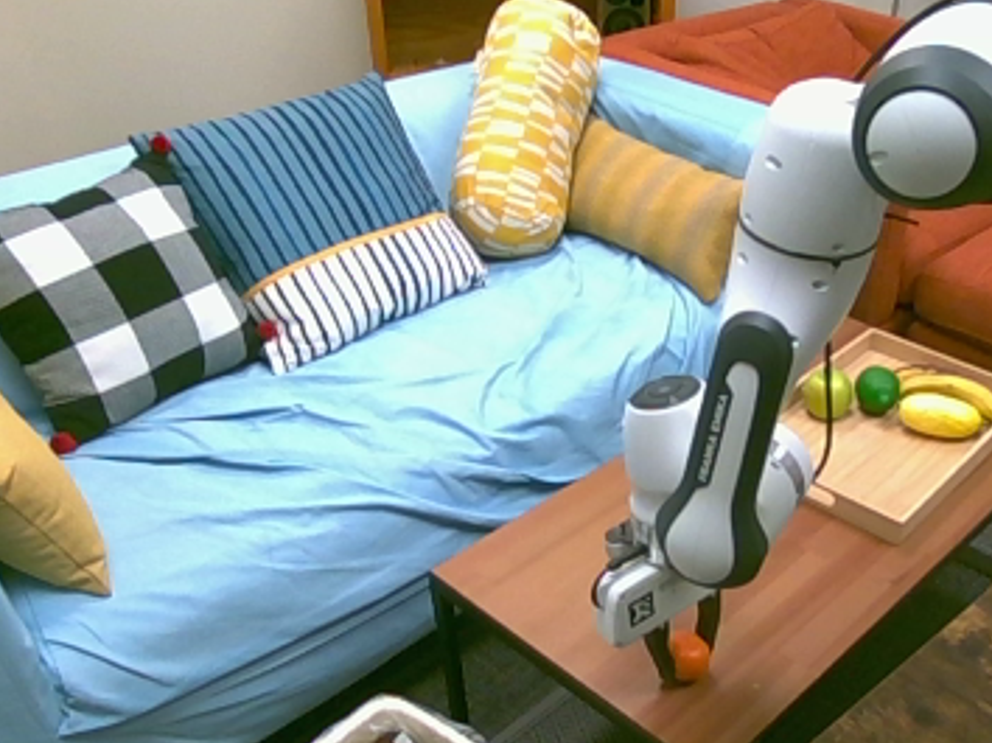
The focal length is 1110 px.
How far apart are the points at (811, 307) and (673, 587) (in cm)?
36.9
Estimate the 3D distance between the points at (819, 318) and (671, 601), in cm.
37.7
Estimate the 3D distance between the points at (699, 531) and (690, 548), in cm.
2.1
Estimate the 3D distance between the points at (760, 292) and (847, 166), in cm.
11.6
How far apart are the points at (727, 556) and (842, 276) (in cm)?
25.0
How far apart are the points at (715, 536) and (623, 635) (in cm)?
21.0
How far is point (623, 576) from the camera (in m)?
1.075
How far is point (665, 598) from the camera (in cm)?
110.7
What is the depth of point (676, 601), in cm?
112.0
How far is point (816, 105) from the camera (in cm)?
80.3
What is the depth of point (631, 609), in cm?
108.1
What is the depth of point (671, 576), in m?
1.104
